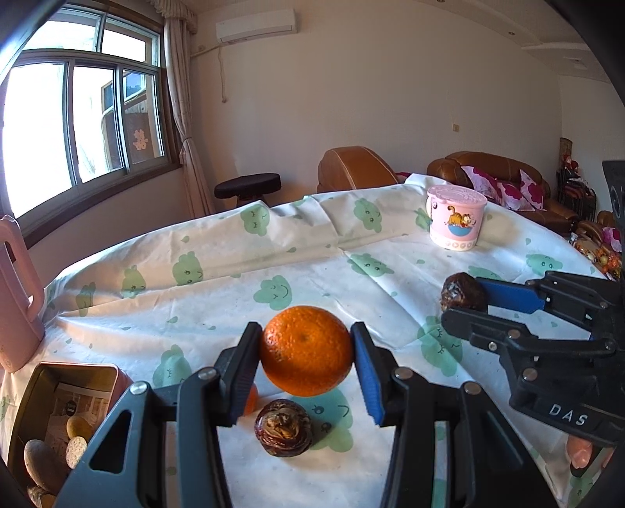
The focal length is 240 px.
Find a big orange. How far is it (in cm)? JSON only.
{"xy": [307, 351], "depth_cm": 9.7}
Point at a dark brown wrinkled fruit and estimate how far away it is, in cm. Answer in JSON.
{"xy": [283, 429], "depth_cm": 11.7}
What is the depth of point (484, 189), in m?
1.612
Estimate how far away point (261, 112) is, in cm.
198.5
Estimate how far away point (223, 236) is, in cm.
32.8
